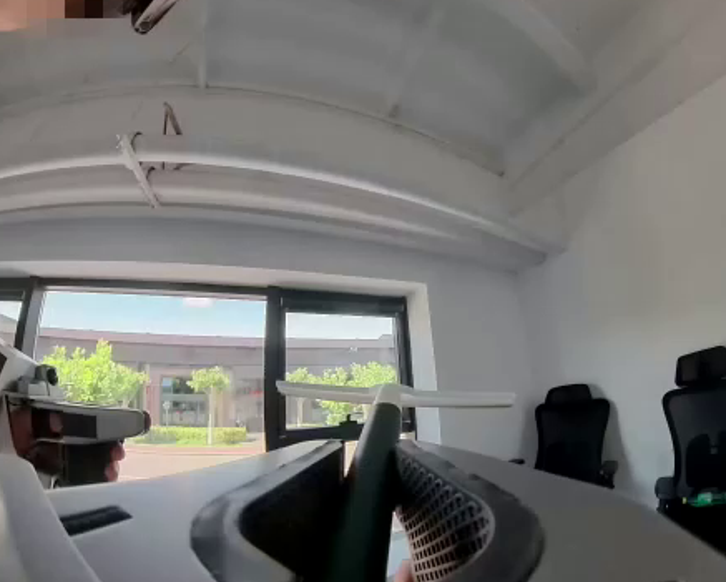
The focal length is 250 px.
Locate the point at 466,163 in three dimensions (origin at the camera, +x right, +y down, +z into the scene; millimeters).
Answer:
(953, -1214, 2162)

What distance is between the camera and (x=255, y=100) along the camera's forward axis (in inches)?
58.66

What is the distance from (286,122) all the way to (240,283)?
3.657 ft

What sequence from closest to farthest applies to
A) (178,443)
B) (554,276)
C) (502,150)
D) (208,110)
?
(178,443) → (208,110) → (554,276) → (502,150)

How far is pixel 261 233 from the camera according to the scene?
132.4 centimetres

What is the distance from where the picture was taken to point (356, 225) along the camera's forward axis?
1398 mm

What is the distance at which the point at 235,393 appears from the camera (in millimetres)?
1326

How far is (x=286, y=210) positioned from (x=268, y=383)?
931 mm

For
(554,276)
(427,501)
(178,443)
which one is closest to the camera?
(427,501)

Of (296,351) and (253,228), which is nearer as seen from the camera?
(253,228)

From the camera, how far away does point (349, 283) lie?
1.545m

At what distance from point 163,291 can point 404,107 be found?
2.251m

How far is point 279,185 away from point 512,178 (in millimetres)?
2230

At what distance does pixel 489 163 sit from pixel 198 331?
9.480 ft

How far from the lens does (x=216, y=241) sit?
121.8 cm

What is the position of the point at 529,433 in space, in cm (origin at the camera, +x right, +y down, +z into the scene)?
(132.0, 110.4, 157.1)

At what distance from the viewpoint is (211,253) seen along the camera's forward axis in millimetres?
1187

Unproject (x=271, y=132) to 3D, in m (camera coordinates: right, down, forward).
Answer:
(-0.583, -1.023, 1.449)

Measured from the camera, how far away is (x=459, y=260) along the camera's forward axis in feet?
5.986

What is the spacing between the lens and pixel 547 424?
1368 millimetres

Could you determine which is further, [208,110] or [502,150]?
[502,150]

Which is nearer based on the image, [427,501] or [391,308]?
[427,501]

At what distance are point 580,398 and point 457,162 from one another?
2153 millimetres
